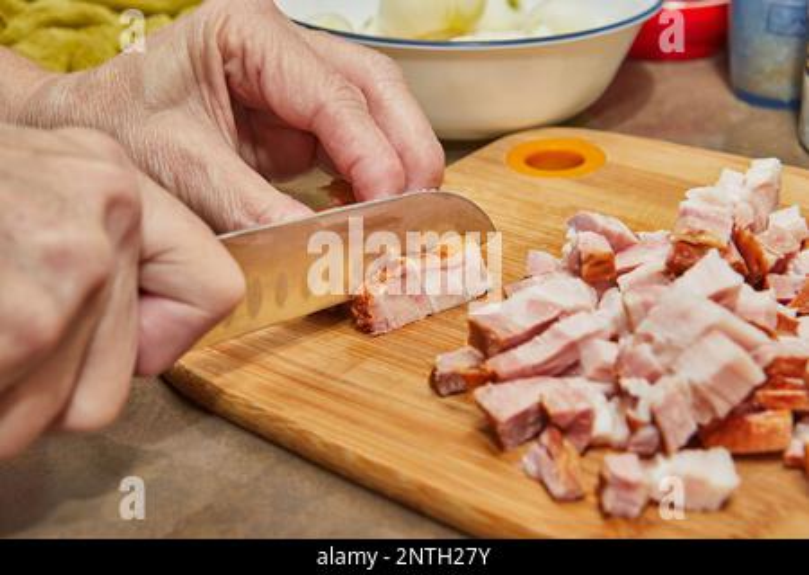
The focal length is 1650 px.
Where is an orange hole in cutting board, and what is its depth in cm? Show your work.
Location: (556, 159)
Edges: (506, 160), (604, 157)
Apparent size = sqrt((604 - 506)**2 + (160 - 157)**2) = 98 px
Actual size ~ 5.1 cm
Depth = focal length * actual size / apparent size = 1650 * 5.1 / 98 = 85.9 cm
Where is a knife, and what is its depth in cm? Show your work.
Location: (338, 229)
Edges: (195, 347), (468, 200)
Apparent size = sqrt((468 - 195)**2 + (347 - 200)**2) = 310 px
Actual size ~ 12.7 cm
Depth = focal length * actual size / apparent size = 1650 * 12.7 / 310 = 67.6 cm
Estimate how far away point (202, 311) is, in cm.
59.0
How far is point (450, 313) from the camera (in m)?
0.71
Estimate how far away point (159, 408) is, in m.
0.67
